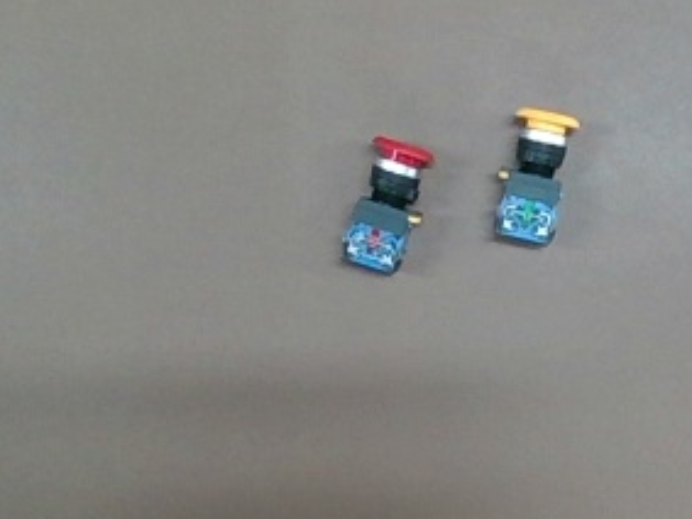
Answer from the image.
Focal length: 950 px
### Estimate how far from the lens the point at (69, 427) is. [cm]
64.4

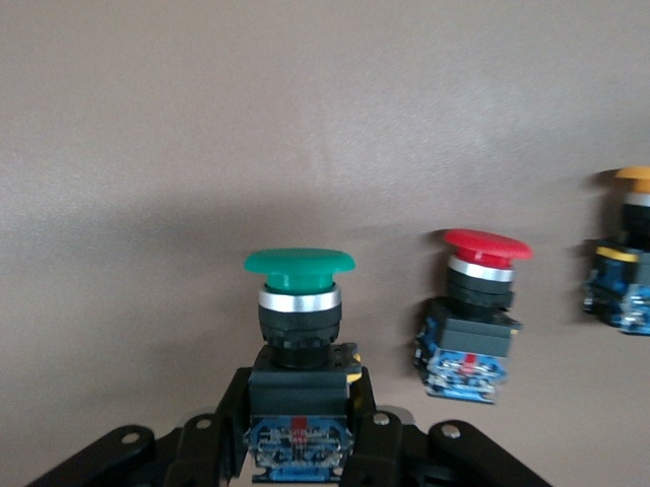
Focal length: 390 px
### Estimate how far from the lens the point at (359, 21) is. [cm]
17.7

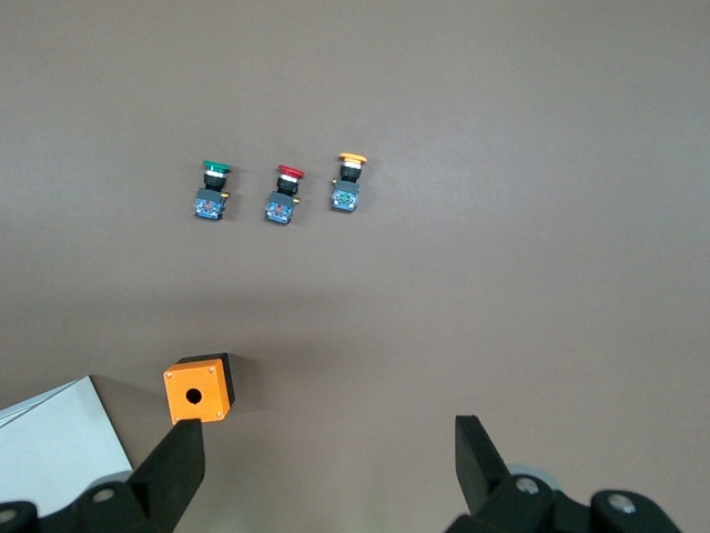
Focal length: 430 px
### Estimate how far from the lens the point at (628, 269) is. [cm]
64.4

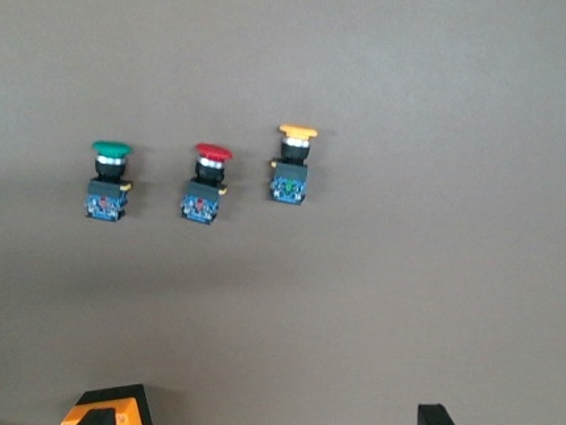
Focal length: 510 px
### Estimate how far from the lens the point at (505, 120) is. [cm]
53.2

